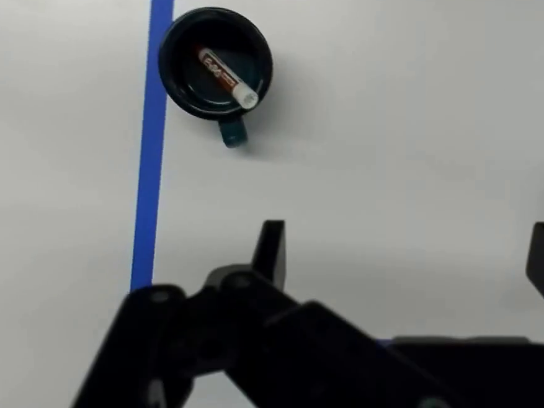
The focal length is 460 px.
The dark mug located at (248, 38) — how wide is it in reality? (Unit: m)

Around 0.105 meters

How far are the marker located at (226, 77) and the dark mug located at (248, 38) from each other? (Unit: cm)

Around 4.2 centimeters

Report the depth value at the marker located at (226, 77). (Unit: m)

Around 0.435 meters

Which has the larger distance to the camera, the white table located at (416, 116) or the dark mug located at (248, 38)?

The white table

